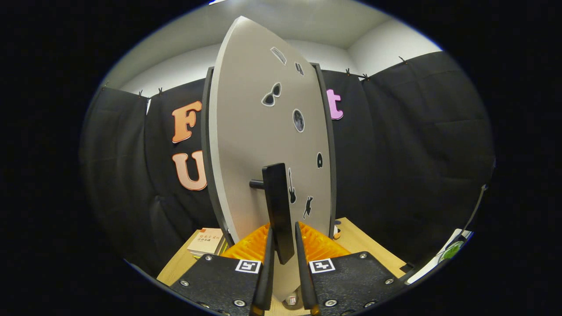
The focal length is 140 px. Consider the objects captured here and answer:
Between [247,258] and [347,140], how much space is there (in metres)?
0.95

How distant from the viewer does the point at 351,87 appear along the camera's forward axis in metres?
0.86

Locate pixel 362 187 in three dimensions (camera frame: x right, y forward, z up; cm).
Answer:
(55.1, 90.8, -19.4)

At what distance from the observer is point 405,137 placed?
0.67 meters

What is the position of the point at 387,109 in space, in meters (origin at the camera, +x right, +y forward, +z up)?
(0.715, 0.757, 0.439)

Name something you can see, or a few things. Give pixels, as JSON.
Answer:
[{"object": "grey door", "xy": [246, 132]}]

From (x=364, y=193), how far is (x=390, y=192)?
0.21 metres

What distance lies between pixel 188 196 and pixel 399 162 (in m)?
1.41

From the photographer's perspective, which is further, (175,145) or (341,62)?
(341,62)

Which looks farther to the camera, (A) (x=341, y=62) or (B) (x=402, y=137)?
(A) (x=341, y=62)

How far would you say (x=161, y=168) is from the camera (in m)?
0.72

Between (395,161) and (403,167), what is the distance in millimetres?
78

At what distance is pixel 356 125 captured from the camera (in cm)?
88.0

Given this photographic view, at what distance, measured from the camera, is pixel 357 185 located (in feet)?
2.97

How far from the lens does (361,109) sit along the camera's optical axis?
87.3 cm

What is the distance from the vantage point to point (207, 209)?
761 mm

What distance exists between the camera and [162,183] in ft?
2.36
